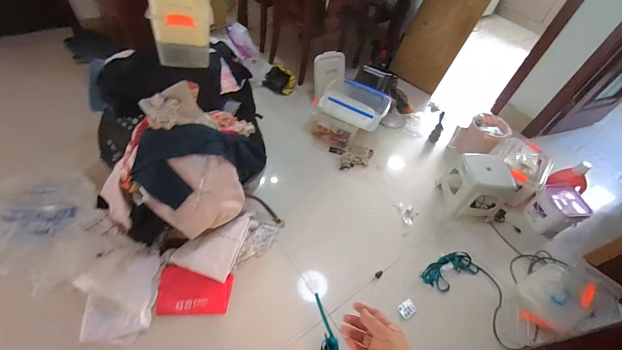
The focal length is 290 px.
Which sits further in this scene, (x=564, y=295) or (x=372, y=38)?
(x=372, y=38)

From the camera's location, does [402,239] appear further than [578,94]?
No

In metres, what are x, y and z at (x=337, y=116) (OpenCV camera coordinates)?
(0.158, -0.346, 1.730)

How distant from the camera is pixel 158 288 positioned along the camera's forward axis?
1222 millimetres

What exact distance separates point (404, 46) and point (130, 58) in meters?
1.89

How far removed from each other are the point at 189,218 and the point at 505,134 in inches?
66.48

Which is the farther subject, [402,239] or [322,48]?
[322,48]

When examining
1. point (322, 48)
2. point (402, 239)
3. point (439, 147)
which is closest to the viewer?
point (402, 239)

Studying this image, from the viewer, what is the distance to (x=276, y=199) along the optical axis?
1556mm

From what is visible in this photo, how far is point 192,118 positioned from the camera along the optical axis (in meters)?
1.18

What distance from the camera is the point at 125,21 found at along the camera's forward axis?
4.973 feet

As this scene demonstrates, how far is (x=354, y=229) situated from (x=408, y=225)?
281mm

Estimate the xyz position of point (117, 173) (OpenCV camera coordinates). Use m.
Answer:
(-0.870, -0.006, 1.321)

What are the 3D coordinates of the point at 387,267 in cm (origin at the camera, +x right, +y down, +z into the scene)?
(34.9, 42.2, 134.0)

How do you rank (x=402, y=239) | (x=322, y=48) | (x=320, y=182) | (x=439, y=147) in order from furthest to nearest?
(x=322, y=48), (x=439, y=147), (x=320, y=182), (x=402, y=239)

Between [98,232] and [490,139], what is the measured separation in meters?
2.05

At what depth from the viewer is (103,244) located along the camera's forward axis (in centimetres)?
130.5

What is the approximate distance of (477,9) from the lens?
195.8cm

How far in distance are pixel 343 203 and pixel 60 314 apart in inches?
53.41

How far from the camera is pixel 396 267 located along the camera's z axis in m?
1.35

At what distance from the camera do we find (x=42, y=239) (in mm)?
1378

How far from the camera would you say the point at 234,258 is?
131.2cm

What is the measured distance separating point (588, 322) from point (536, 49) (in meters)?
1.73
